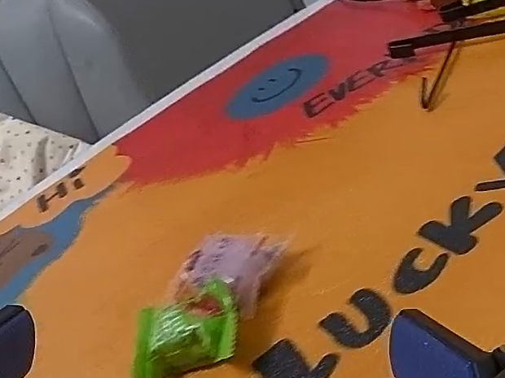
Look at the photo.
Width of the green packet please. A rough figure will do.
approximately 3 centimetres
What depth would a depth sensor at the camera report for the green packet? A rough figure will do.
approximately 26 centimetres
